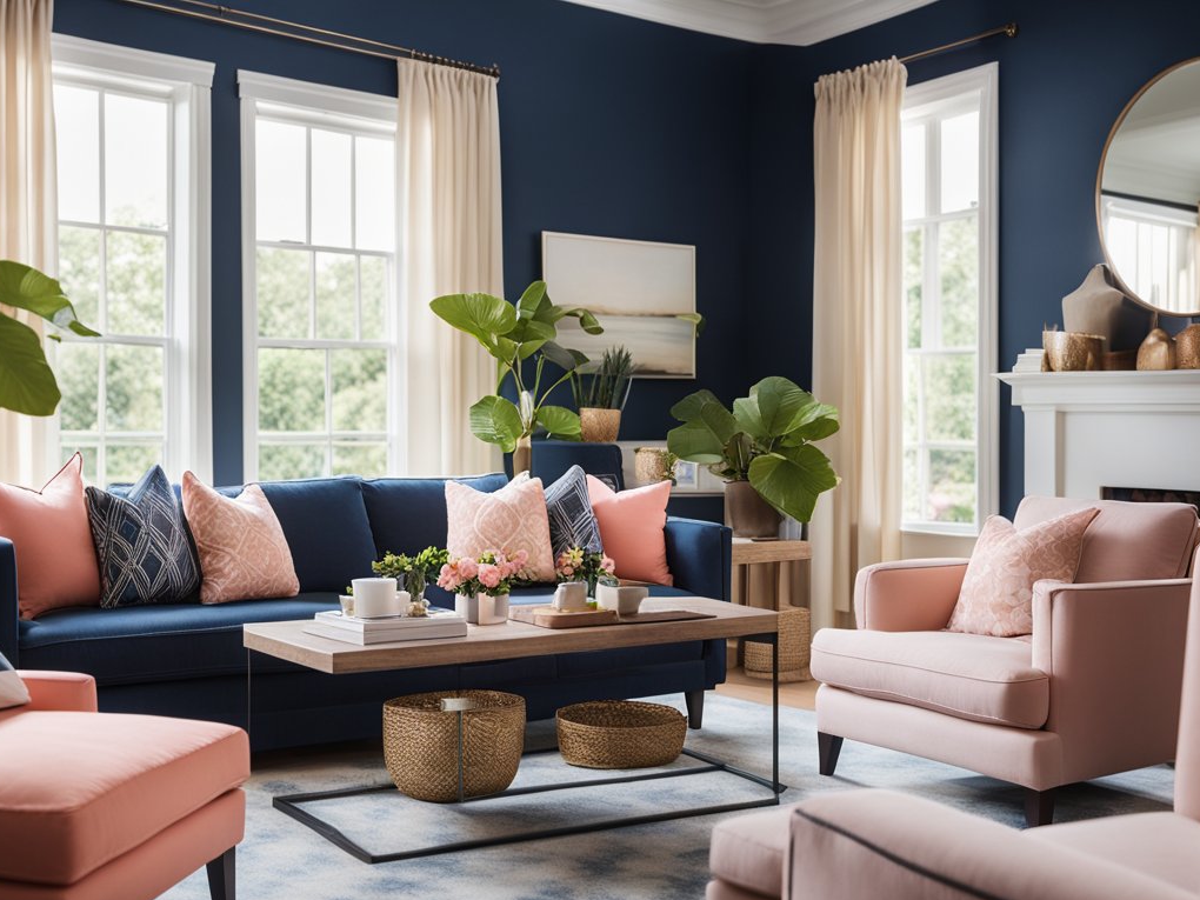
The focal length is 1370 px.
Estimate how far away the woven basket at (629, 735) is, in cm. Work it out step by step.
Endpoints: (556, 733), (686, 733)
Actual span ≈ 40.2 cm
Span in the image = 686 − 556 = 130 px
Distance from the camera = focal length × actual span ÷ span in the image = 1370 × 40.2 ÷ 130 = 423.6 cm
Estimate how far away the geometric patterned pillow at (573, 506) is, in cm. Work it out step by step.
Endpoints: (573, 465), (590, 554)
Actual span ≈ 33.9 cm
Span in the image = √((590 − 573)² + (554 − 465)²) = 91 px
Distance from the camera = focal length × actual span ÷ span in the image = 1370 × 33.9 ÷ 91 = 510.4 cm
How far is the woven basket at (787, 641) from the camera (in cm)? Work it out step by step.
Endpoints: (786, 606), (786, 683)
Actual span ≈ 33.7 cm
Span in the image = 683 − 606 = 77 px
Distance from the camera = focal length × actual span ÷ span in the image = 1370 × 33.7 ÷ 77 = 599.6 cm
